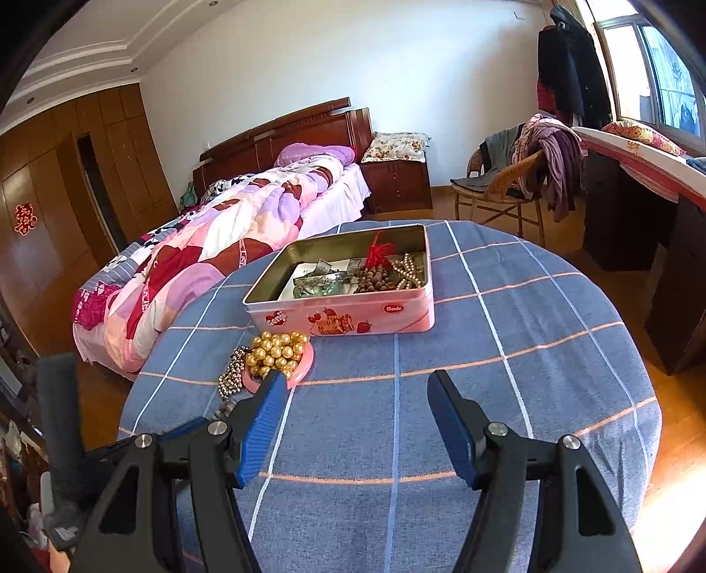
Input: I want to know how far pixel 327,429 is from the camera. A rough figure will do.
Output: 0.2 m
Input: Guess how far pixel 531,146 is from the lens. A rough figure will do.
Output: 0.8 m
Input: From where this photo was taken, how far away is pixel 373,185? A rough figure will do.
Output: 2.0 m
Input: Give the depth of pixel 151,177 relative to the camera. A rough figure will do.
Output: 2.4 m
Input: Which one is closer to the lens, pixel 331,303 or pixel 279,152, in this image?
Output: Pixel 331,303
